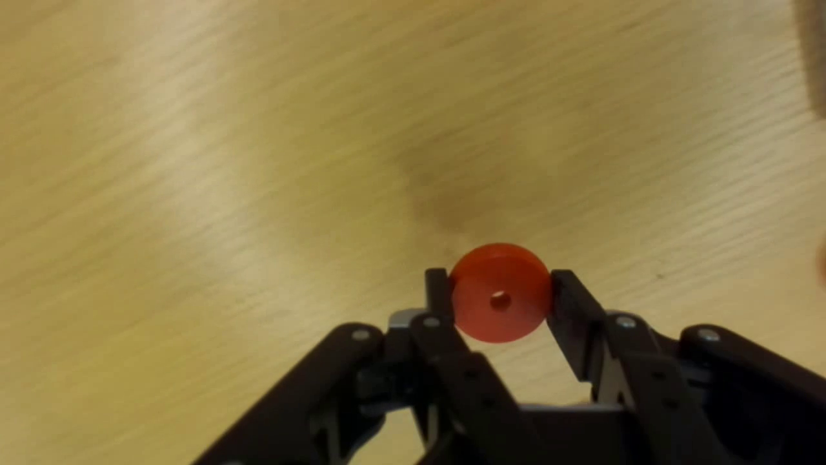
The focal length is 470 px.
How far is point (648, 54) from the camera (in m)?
0.17
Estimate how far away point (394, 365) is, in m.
0.12
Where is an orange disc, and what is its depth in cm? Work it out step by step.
Pixel: (500, 281)
Endpoints: (497, 244), (505, 341)
Apparent size = √((505 - 497)² + (341 - 244)²) = 97 px
Physical size ≈ 3.6 cm
Depth = focal length × physical size / apparent size = 470 × 3.6 / 97 = 17.4 cm
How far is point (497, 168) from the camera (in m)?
0.19
